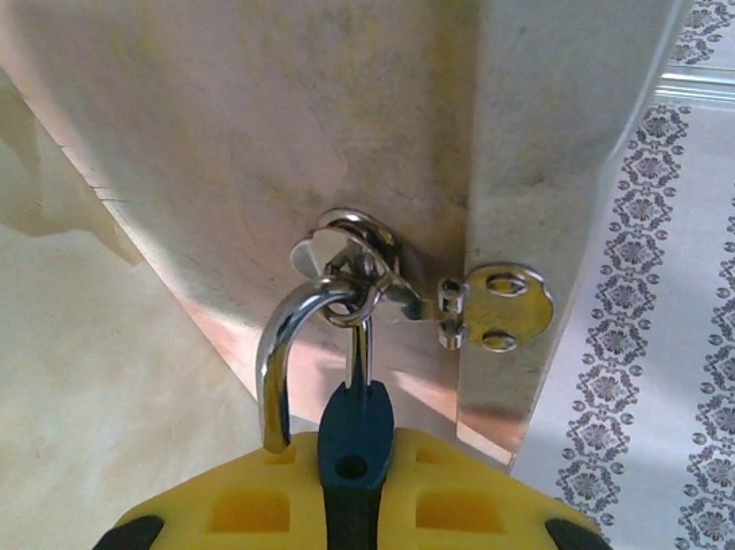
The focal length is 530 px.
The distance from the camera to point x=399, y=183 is 7 cm.
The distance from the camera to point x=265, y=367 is 8 cm.
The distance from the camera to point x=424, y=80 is 5 cm.
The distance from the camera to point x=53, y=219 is 9 cm.
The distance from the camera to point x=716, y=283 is 67 cm.
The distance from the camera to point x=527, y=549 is 6 cm.
